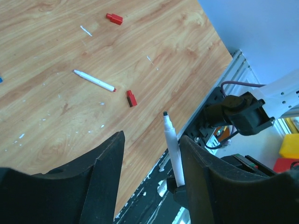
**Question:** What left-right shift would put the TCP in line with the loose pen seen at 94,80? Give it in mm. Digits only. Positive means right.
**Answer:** -112

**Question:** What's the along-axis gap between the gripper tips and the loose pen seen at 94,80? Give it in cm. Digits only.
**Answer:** 18.0

